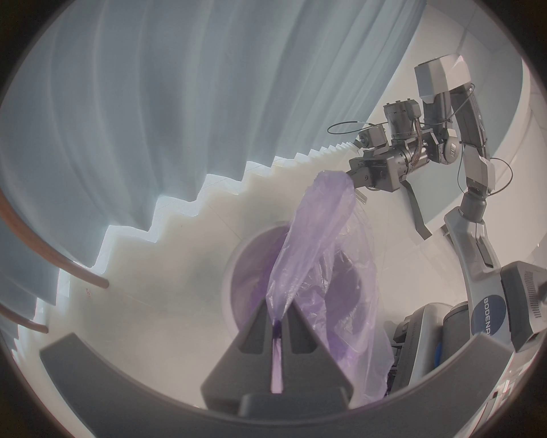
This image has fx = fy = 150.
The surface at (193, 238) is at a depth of 17 in.
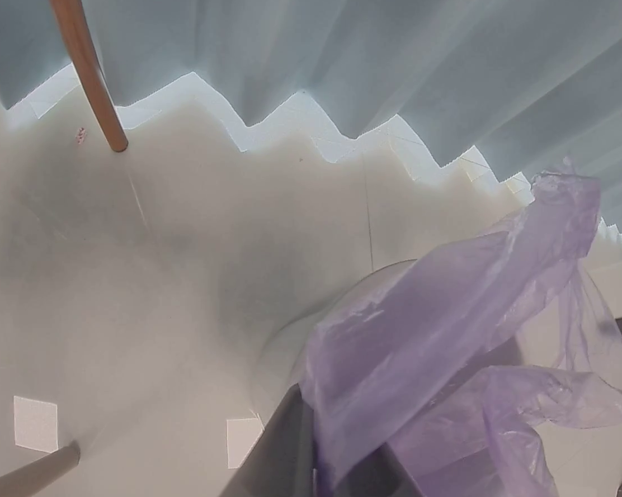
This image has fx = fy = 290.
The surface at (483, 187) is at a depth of 26 in.
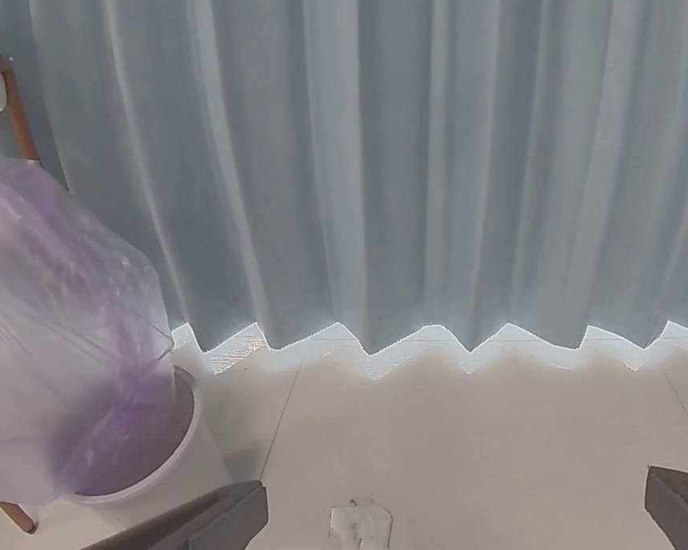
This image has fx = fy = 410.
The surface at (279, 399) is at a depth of 33 in.
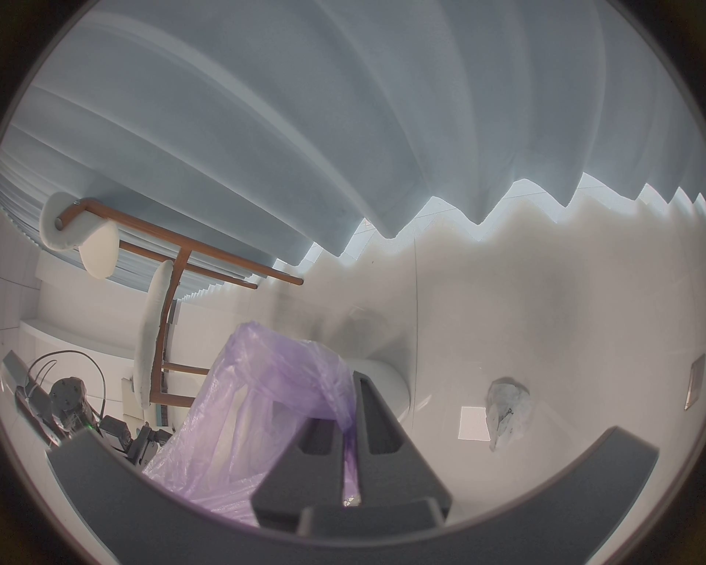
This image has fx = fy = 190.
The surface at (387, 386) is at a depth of 13 in.
